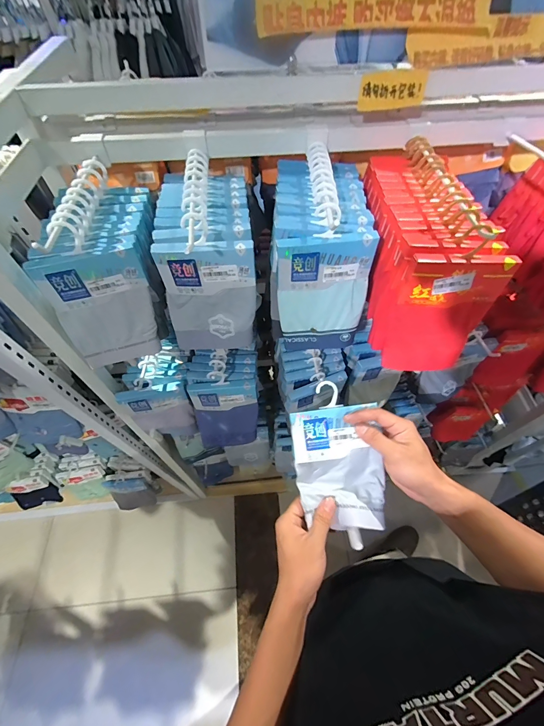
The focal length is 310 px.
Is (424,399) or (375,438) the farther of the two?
(424,399)

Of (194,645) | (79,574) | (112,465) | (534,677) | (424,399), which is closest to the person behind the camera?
(534,677)

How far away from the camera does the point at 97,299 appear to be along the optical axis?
0.412 m

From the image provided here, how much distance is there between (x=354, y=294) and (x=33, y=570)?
1889 mm

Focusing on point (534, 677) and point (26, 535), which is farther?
point (26, 535)

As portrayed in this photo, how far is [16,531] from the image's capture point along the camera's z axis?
150.4cm

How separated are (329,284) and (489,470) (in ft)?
5.609

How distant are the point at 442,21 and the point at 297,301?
15.77 inches

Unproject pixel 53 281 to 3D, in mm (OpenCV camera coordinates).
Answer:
(-264, -98, 379)

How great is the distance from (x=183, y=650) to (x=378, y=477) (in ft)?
4.581

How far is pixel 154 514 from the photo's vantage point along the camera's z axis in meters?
1.517

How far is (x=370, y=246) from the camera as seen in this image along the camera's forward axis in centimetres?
38.1

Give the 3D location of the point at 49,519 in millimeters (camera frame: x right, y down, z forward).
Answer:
(-1087, 763, 1537)

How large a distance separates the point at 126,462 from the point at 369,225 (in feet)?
3.428

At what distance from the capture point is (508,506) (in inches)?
49.40

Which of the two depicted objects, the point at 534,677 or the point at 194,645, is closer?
the point at 534,677

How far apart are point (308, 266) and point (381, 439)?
0.778 feet

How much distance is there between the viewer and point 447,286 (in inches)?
15.17

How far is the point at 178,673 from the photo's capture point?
1.232 metres

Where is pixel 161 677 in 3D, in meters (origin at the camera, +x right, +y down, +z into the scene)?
(-0.432, 1.236, 1.234)

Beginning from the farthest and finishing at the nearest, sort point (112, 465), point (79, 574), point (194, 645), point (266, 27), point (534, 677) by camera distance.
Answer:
point (79, 574) → point (194, 645) → point (112, 465) → point (266, 27) → point (534, 677)

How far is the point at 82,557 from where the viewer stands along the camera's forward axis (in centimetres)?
146.2

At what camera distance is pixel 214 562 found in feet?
4.592
